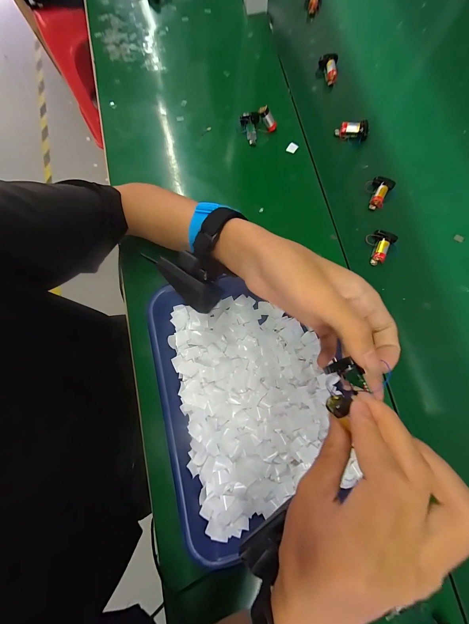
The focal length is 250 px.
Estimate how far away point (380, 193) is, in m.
0.399
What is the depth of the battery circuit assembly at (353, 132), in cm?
42.9
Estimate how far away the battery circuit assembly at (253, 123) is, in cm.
42.6
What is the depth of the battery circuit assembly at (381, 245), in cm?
39.2
